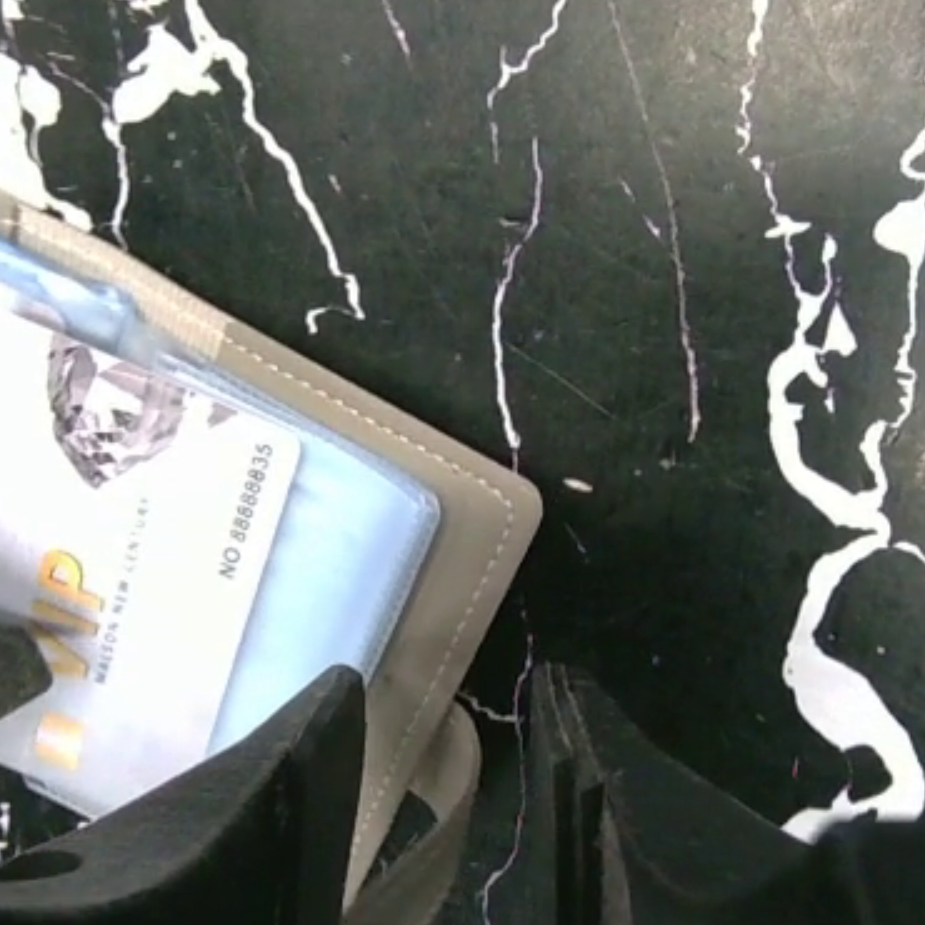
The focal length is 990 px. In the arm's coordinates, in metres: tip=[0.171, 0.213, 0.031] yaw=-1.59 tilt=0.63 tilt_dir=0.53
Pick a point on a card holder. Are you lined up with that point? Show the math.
Card holder: pixel (423, 738)
Going straight down, the gripper lands at: (479, 644)
Offset right in the picture: about -0.010 m
Offset up in the picture: about -0.018 m
Picture right, in the arm's axes = (cos(yaw), sin(yaw)) = (cos(-1.59), sin(-1.59)) = (-0.019, -1.000)
Picture up, in the arm's axes = (-sin(yaw), cos(yaw)) = (1.000, -0.019)
Move = offset right * picture right + offset up * picture up = -0.010 * (-0.019, -1.000) + (-0.018) * (1.000, -0.019) = (-0.018, 0.010) m
Target = tip + move = (0.171, 0.213) + (-0.018, 0.010) = (0.153, 0.223) m
Length of the move = sqrt((-0.018)^2 + 0.010^2) = 0.021 m
Lined up (within 0.02 m)? 0.021 >= 0.02, so no
